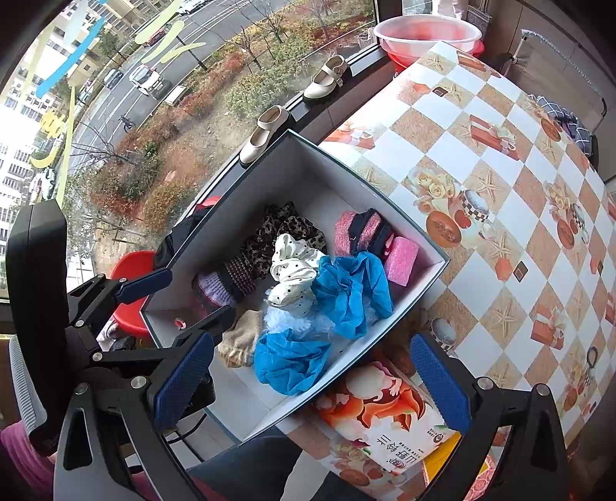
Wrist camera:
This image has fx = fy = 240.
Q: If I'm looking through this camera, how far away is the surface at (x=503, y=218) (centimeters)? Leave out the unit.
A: 24.1
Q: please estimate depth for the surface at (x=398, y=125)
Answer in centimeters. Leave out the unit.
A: 28.8
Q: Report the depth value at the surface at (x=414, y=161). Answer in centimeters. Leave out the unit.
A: 28.0
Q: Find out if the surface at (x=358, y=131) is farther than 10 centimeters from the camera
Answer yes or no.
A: Yes
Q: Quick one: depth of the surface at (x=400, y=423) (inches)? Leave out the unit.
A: 7.5
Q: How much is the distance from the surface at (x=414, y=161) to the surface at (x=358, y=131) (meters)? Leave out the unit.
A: 0.092
